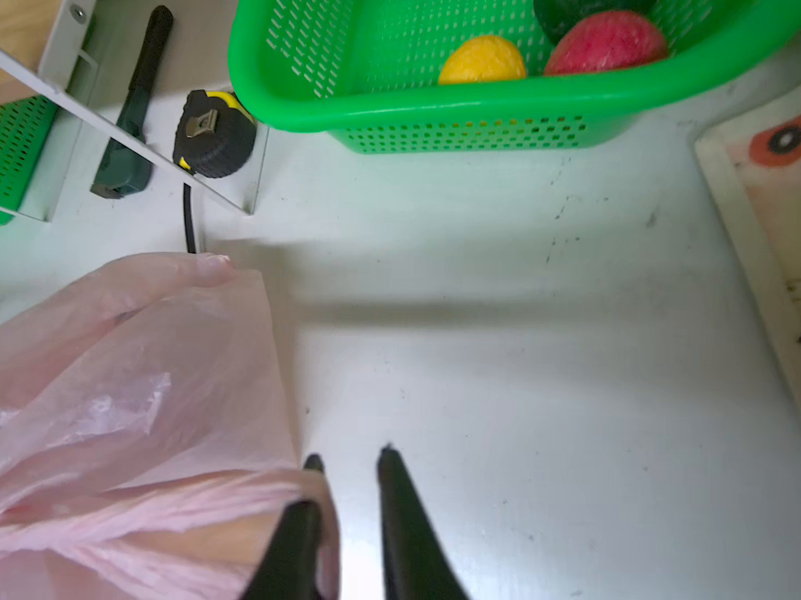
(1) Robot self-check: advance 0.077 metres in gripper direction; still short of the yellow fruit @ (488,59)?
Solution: yes
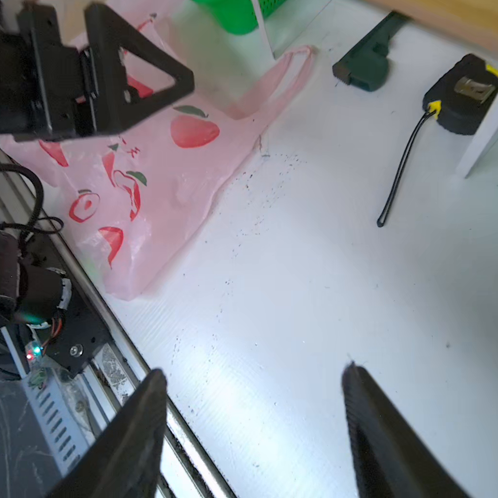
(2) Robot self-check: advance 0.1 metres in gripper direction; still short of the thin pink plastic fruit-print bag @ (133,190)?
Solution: yes
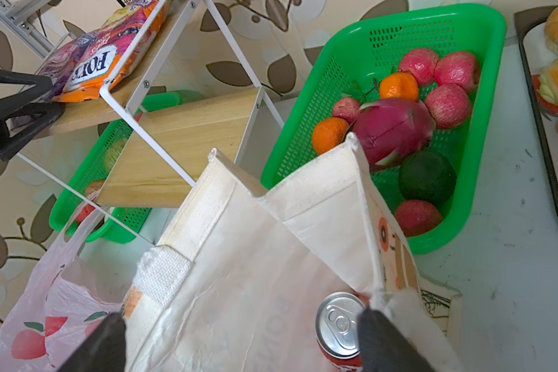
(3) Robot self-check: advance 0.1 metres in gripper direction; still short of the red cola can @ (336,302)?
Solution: yes
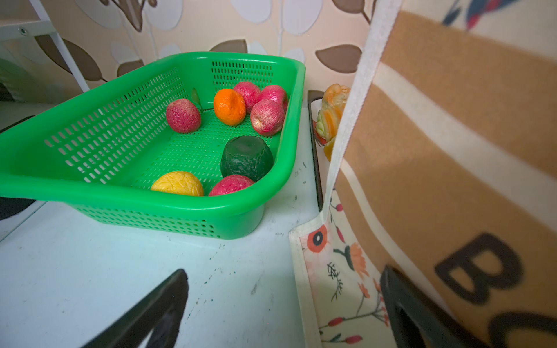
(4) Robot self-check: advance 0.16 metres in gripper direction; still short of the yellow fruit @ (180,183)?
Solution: no
